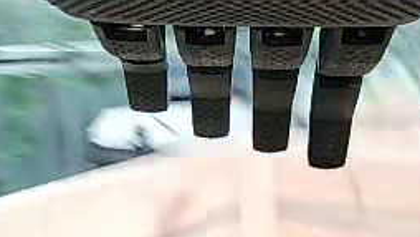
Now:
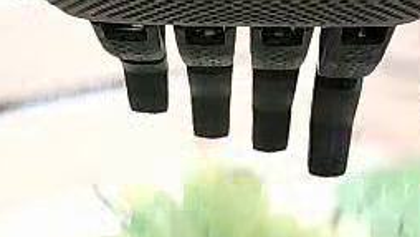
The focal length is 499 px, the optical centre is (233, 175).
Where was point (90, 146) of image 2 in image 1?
out of view
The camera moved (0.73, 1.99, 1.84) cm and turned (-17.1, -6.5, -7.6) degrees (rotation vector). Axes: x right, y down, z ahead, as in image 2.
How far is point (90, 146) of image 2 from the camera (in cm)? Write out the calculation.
Same point in image 1: out of view, so can't triangulate
Depth ≈ 31.3 cm
